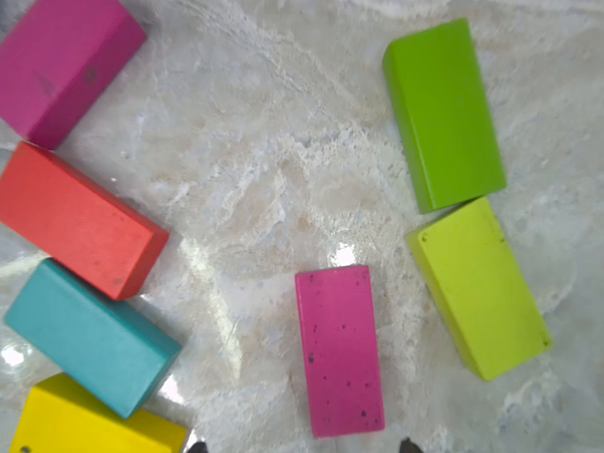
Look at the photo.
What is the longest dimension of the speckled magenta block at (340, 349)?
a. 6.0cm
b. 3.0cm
a
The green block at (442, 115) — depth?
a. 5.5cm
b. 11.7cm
b
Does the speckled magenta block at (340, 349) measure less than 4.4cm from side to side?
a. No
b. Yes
b
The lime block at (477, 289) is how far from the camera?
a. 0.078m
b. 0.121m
b
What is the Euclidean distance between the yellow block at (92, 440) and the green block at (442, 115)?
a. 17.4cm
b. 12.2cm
a
